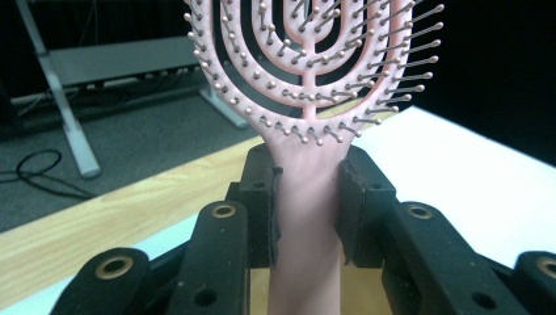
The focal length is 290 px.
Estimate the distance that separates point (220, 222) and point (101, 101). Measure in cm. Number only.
189.5

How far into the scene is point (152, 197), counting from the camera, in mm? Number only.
302

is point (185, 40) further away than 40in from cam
yes

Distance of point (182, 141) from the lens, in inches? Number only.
55.7

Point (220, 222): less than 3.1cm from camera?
no

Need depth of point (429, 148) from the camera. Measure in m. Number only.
0.392

